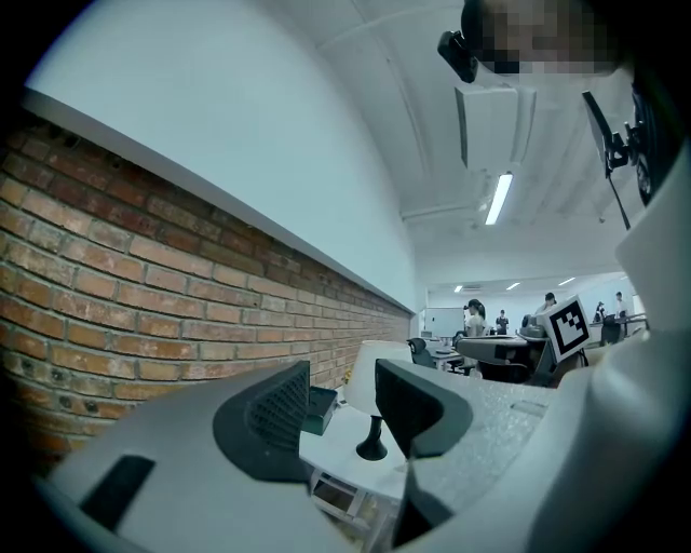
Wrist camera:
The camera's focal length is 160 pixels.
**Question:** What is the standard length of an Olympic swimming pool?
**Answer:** An Olympic swimming pool is 50 metres long.

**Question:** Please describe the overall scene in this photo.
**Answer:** A wide-angle view from a gripper shows a room with a brick wall on the left and a white ceiling above. Between the gripper's jaws, a lamp with a pale shade stands on a small white table. Several people, desks and chairs are visible in the background, and a black-and-white square marker appears on the right.

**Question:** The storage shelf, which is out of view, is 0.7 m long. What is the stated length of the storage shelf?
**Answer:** 0.7 m

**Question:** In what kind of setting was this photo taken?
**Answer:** The photo was taken indoors, in a large room resembling an open office or workshop.

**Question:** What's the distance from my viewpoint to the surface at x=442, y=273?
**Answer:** About 3.384 meters from the camera.

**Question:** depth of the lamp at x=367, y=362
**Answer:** The lamp at x=367, y=362 sits about 0.410 meters away.

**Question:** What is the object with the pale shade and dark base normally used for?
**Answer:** Providing light

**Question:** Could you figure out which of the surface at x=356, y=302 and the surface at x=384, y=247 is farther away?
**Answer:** The surface at x=384, y=247, it's more distant.

